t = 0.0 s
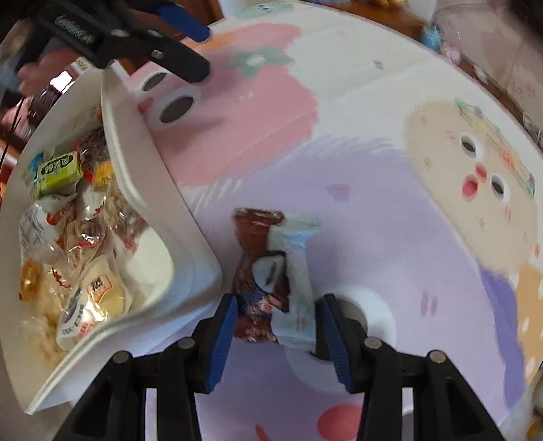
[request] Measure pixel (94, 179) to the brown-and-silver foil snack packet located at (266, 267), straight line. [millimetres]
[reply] 192
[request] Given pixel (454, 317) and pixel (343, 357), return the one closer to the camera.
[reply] pixel (343, 357)
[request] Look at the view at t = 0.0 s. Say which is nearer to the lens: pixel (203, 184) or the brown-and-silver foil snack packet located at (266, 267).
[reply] brown-and-silver foil snack packet located at (266, 267)
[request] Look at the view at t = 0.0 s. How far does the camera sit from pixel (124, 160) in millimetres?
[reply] 73
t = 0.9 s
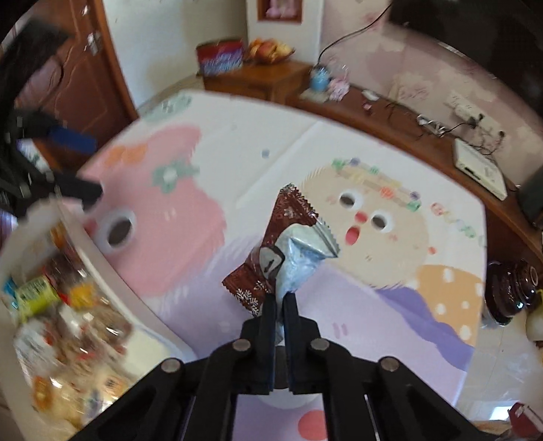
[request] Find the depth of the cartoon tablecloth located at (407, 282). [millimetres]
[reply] 197
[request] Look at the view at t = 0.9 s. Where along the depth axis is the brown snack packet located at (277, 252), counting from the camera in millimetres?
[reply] 113
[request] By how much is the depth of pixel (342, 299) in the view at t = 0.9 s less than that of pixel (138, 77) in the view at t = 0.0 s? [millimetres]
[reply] 78
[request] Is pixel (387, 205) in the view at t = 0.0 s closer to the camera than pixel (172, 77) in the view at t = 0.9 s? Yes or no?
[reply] yes
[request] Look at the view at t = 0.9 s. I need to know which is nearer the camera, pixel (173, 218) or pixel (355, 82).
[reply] pixel (173, 218)
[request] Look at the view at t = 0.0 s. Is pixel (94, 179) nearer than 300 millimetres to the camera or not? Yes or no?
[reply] yes
